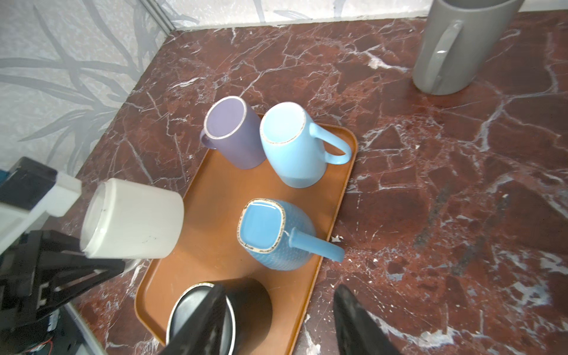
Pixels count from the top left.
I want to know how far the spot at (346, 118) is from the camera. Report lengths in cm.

33.2 centimetres

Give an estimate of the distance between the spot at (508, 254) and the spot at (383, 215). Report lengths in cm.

12.1 centimetres

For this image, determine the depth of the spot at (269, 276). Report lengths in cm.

28.2 centimetres

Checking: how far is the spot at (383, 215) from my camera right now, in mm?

264 millimetres

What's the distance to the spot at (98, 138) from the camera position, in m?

0.634 metres

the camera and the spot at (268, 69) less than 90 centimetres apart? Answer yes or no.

yes

